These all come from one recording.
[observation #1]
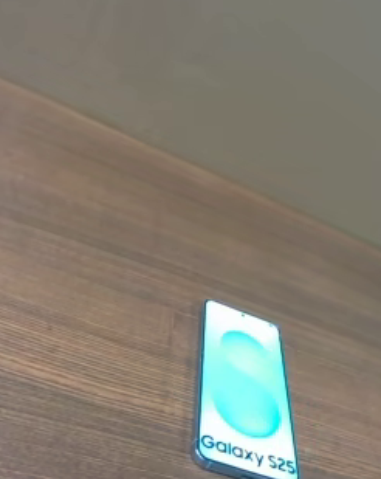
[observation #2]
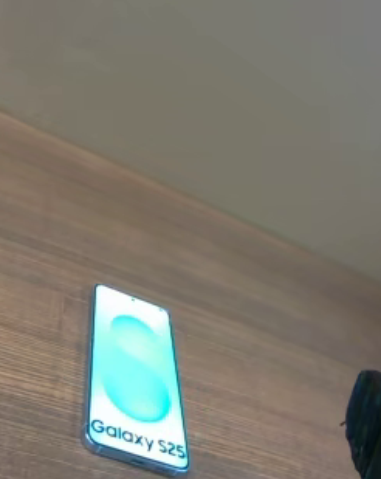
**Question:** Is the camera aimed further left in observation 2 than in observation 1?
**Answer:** no

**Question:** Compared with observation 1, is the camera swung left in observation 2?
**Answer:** no

